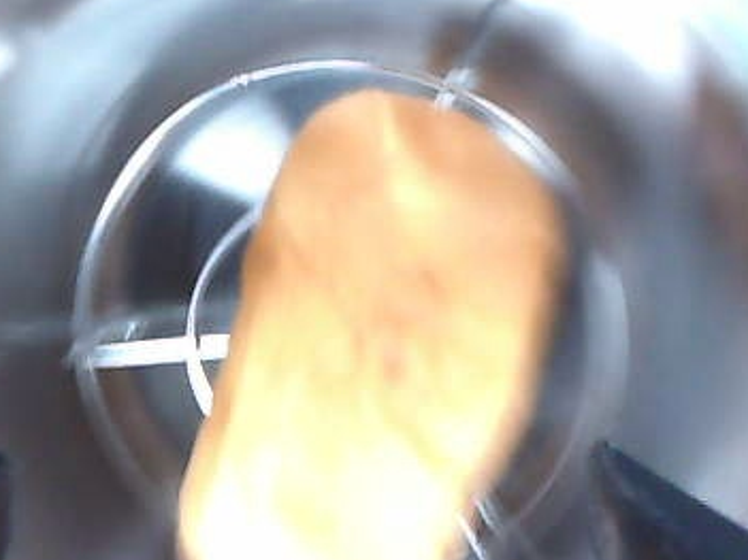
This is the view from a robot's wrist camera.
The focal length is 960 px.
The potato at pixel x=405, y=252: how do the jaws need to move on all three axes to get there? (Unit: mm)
right 17, then up 14, then forward 44
